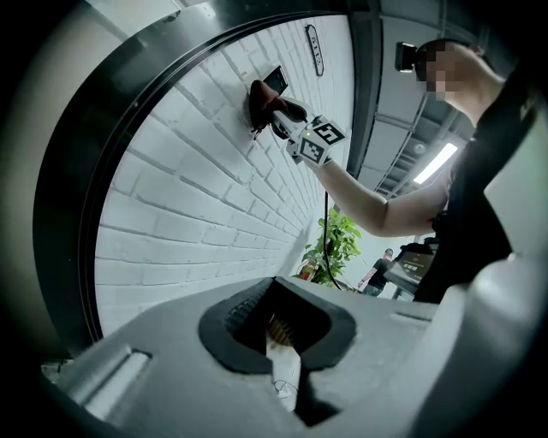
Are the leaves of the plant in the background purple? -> No
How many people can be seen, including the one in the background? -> Two
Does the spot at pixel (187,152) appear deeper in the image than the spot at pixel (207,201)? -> No
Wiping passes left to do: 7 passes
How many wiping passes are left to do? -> 7 passes
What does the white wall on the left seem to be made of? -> Painted bricks
